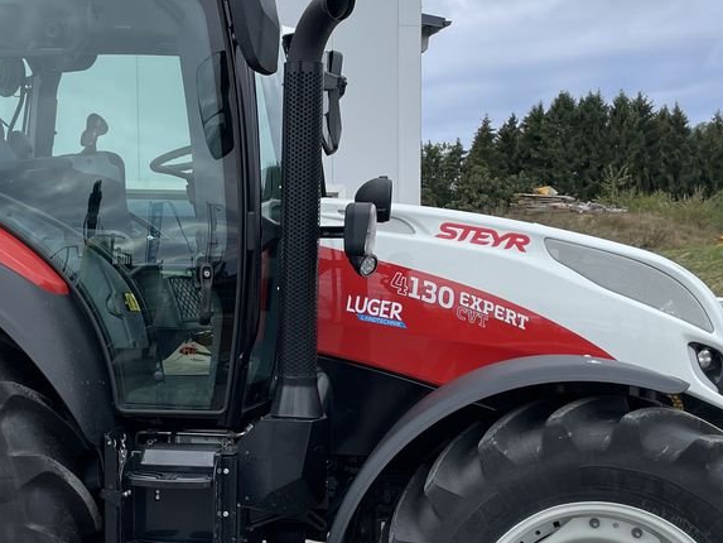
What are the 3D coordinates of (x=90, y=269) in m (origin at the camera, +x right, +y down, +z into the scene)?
(-0.85, -0.01, 3.26)

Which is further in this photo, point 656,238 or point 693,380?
point 656,238

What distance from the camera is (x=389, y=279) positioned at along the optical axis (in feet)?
11.2

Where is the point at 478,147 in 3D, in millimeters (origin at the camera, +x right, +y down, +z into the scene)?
(8207, -8757, 78075)

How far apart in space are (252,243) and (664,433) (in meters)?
1.31

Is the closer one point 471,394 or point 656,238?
point 471,394

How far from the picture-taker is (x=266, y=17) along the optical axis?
2858 millimetres

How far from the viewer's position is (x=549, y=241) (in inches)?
136

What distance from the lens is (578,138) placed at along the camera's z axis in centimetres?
7486

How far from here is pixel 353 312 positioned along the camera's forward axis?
11.3ft

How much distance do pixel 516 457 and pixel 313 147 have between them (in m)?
1.05

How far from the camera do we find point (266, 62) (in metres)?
2.88

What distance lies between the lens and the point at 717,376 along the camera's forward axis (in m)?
3.44

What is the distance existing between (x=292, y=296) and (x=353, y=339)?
1.24 feet

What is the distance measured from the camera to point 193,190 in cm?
331

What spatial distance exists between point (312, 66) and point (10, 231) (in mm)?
1073

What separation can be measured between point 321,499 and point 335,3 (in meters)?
1.48

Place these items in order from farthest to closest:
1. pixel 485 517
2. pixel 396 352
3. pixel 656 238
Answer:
1. pixel 656 238
2. pixel 396 352
3. pixel 485 517

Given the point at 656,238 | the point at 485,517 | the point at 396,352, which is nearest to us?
the point at 485,517

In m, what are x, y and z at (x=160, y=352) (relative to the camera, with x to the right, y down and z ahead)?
(-0.63, 0.25, 3.29)

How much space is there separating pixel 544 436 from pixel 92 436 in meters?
1.30

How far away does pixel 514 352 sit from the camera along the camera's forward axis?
10.9 ft

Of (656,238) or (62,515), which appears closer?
(62,515)
